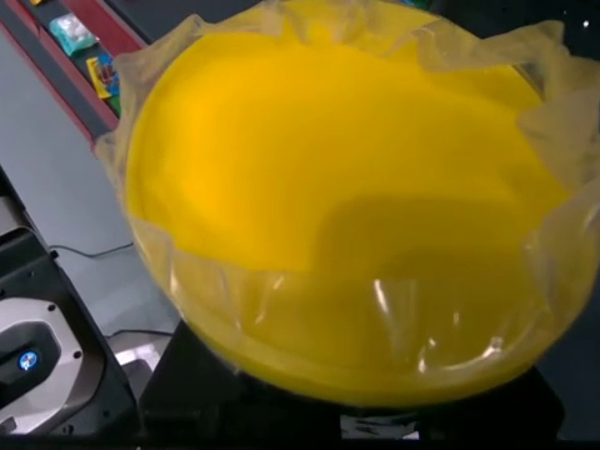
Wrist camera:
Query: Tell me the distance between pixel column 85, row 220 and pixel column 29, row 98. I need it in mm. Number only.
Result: 590
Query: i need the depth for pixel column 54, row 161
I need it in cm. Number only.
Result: 139.7
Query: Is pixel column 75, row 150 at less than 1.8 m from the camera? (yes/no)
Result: yes
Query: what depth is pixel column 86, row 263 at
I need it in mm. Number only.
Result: 1254
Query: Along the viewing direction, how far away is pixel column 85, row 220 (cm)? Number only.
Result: 130.9
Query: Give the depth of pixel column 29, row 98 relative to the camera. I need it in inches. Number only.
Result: 59.3
